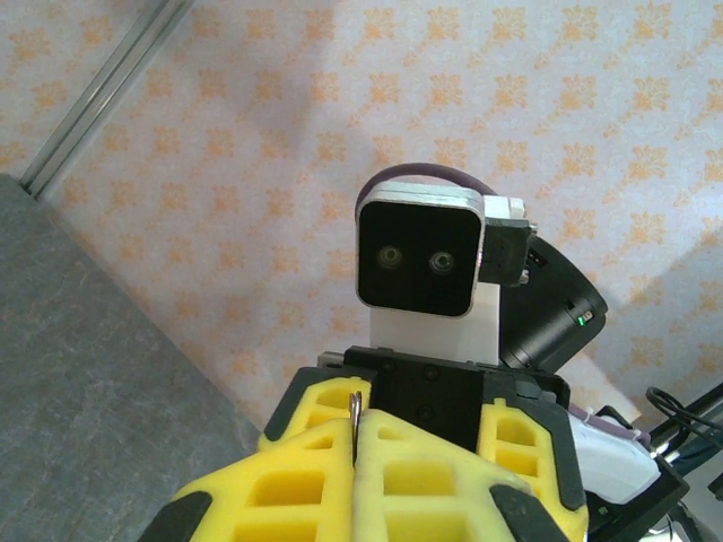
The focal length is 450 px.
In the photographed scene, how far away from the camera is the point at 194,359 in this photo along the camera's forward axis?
79.1cm

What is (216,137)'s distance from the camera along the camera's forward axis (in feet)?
2.40

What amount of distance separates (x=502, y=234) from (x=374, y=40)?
2.073 ft

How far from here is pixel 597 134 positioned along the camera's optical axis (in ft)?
2.12

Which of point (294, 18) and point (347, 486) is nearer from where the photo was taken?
point (347, 486)

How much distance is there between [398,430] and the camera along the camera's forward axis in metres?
0.08

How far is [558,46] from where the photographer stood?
63.7cm

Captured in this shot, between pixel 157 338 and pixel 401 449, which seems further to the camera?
pixel 157 338

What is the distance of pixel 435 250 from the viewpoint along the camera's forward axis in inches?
5.86

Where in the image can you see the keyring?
[356, 408]

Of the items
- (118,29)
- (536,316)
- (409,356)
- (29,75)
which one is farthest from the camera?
(118,29)

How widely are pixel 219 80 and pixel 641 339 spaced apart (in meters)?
0.78

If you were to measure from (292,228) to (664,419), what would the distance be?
661 millimetres

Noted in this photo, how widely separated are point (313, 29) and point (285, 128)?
6.10 inches

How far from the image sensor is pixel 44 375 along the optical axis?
1.673 feet

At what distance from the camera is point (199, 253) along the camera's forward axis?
764 mm

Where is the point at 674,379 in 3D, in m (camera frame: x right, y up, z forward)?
(0.492, -0.166, 0.678)

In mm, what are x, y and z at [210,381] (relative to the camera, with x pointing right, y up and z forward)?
(-258, -194, 787)
